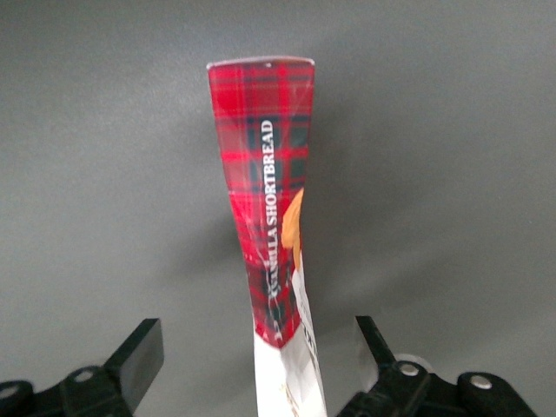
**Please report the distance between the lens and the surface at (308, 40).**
21.7 centimetres.

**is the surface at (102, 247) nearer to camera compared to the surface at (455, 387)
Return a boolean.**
False

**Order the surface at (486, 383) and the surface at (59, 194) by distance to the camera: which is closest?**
The surface at (486, 383).

